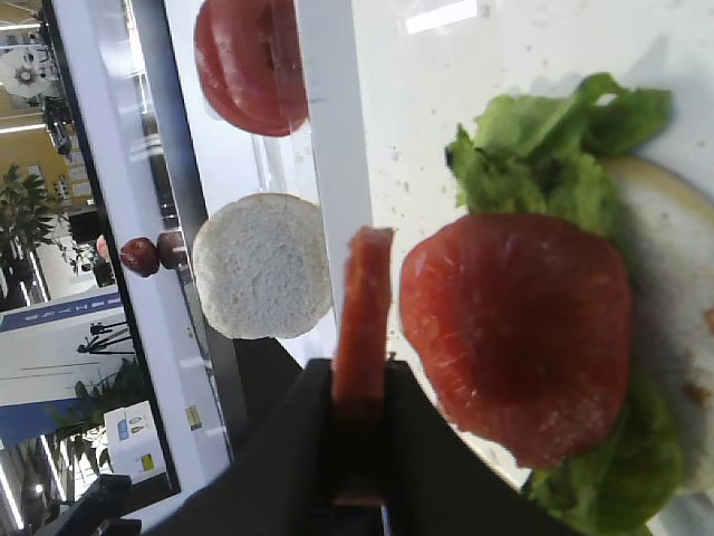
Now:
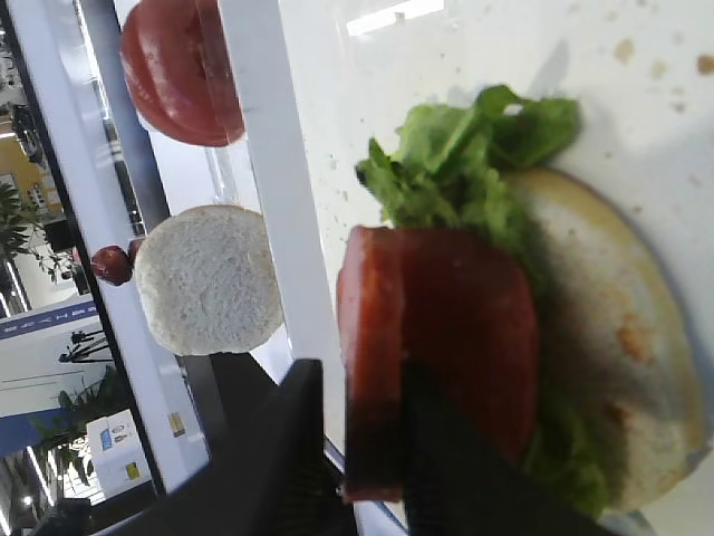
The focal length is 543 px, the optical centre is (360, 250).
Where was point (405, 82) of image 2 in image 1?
[484, 74]
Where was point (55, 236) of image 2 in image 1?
[78, 227]
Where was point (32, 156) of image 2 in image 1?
[61, 148]
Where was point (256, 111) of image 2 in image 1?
[322, 101]
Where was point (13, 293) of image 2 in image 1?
[34, 282]
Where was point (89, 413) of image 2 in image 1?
[105, 404]
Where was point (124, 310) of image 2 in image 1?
[148, 302]
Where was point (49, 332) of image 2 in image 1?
[68, 322]
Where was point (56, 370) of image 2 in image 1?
[73, 360]
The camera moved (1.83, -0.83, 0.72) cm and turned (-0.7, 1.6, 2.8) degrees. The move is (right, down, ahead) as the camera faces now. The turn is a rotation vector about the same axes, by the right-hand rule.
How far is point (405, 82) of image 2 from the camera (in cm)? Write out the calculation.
Same point in image 1: (484, 74)
Lens distortion: small
With the camera's turn undone = (484, 74) rotated by (0.7, -1.6, -2.8) degrees = (460, 62)
Parallax in x = 460 - 405 = 55 px
Pixels from centre = 460 - 360 = 100 px
Depth = (focal length * move right - pixels from centre * move ahead) / parallax = (543 * 1.83 - 100 * 0.72) / 55 = (993.69 - 72) / 55 = 921.69 / 55 = 16.8 cm
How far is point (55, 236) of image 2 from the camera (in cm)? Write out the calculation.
Same point in image 1: (78, 227)
Lens distortion: small
With the camera's turn undone = (78, 227) rotated by (0.7, -1.6, -2.8) degrees = (57, 234)
Parallax in x = 57 - 55 = 2 px, too small to triangulate
Estimated depth: about 466.6 cm
